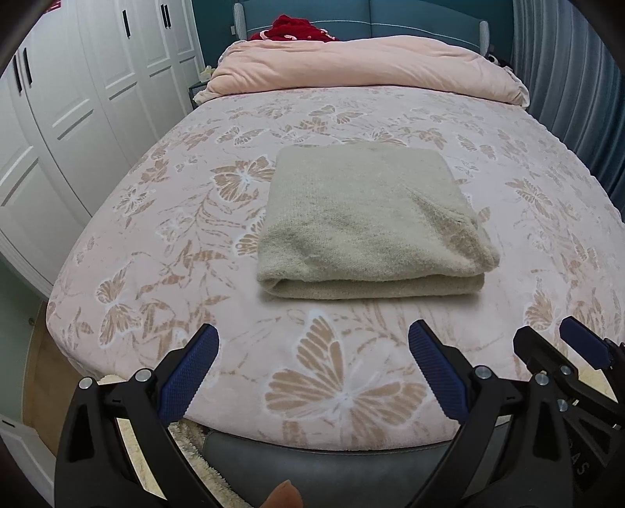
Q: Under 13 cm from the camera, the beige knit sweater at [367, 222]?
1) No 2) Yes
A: 1
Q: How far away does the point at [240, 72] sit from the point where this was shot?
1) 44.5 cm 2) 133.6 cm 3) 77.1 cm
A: 3
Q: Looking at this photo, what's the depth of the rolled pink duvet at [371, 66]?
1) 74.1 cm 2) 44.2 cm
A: 1
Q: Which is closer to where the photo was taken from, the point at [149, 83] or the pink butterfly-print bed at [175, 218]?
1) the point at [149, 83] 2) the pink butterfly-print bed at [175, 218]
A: 2
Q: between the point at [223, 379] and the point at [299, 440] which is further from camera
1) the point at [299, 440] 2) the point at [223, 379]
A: 2
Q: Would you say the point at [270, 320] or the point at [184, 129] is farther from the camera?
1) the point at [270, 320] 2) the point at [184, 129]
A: 2
